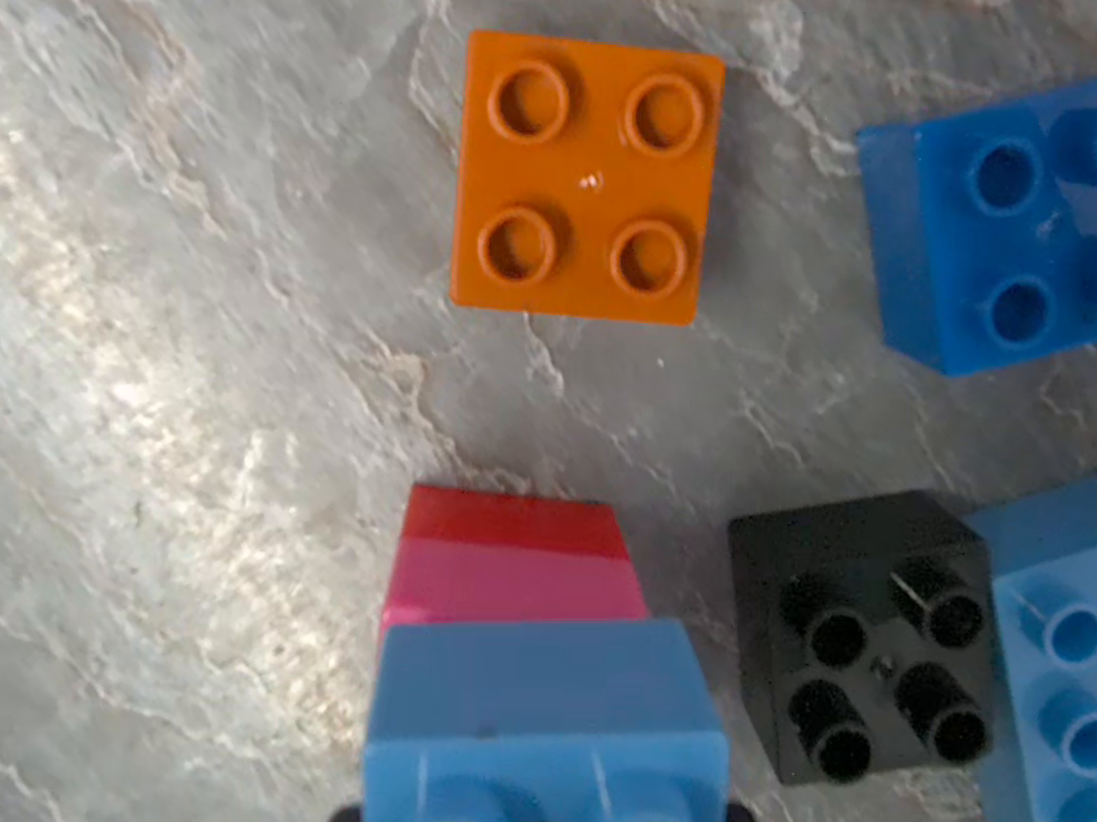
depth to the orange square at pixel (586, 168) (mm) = 111
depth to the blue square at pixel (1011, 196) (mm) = 113
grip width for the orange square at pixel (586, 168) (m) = 0.031
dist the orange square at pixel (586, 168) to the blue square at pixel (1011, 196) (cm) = 5.3
